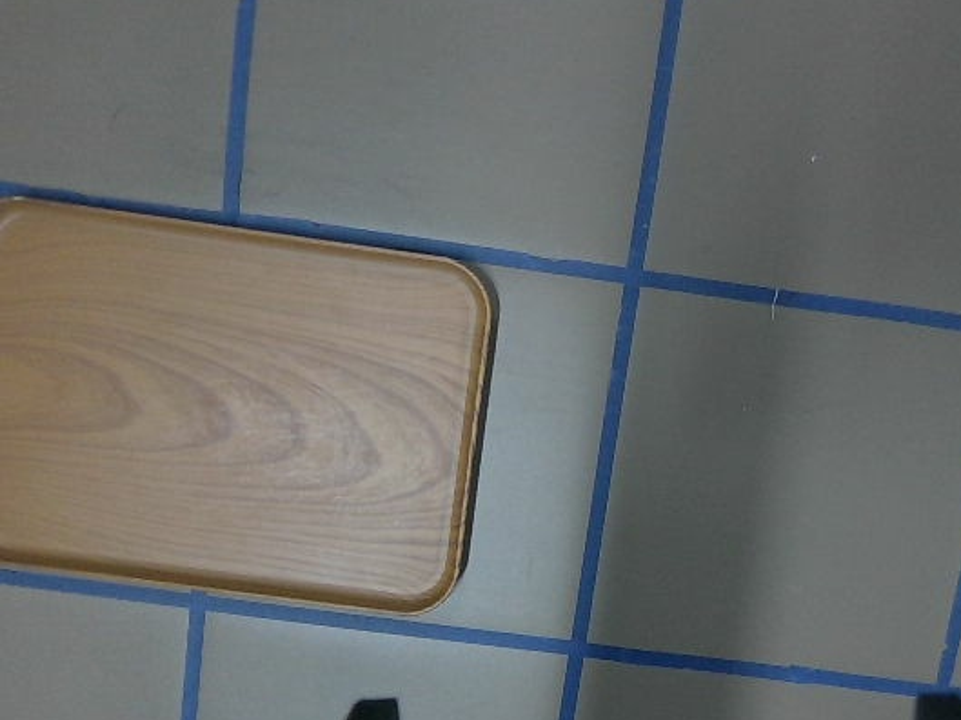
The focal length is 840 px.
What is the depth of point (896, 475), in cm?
52.8
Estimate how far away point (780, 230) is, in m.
0.51
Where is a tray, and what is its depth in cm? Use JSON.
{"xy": [240, 411], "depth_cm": 51.0}
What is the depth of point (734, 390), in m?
0.52
